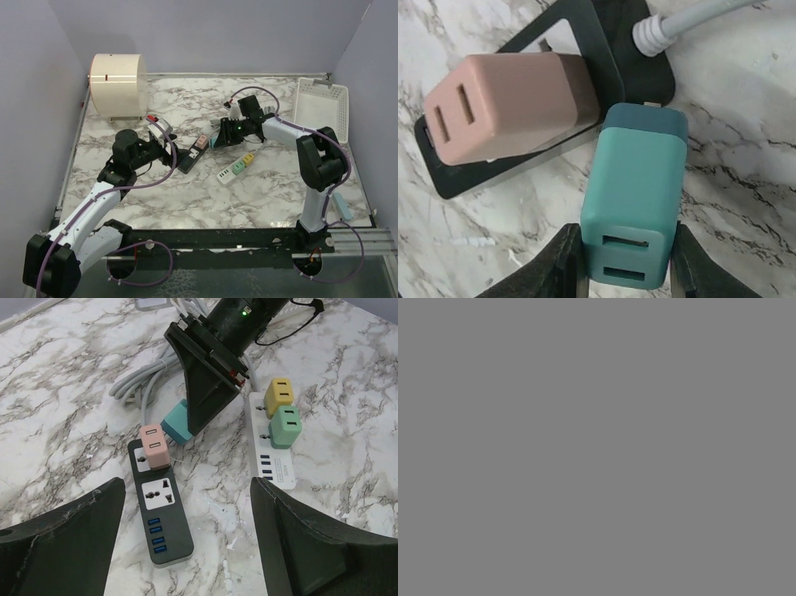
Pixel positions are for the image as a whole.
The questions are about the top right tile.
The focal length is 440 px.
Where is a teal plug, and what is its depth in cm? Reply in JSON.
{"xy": [630, 196], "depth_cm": 11.9}
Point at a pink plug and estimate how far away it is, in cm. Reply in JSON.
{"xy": [507, 119], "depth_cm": 12.8}
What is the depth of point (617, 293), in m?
0.229
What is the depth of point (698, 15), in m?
0.142
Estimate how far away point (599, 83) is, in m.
0.157
